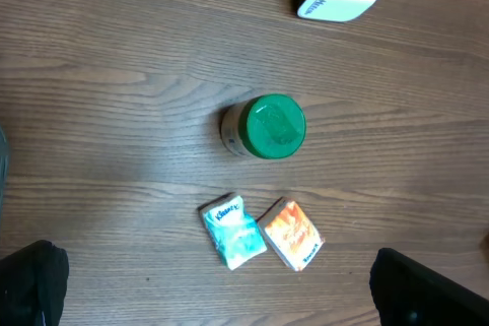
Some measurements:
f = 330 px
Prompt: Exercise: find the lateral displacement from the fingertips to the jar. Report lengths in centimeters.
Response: Right: 4.9 cm.

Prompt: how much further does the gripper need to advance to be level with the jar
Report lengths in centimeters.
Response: 22.8 cm.

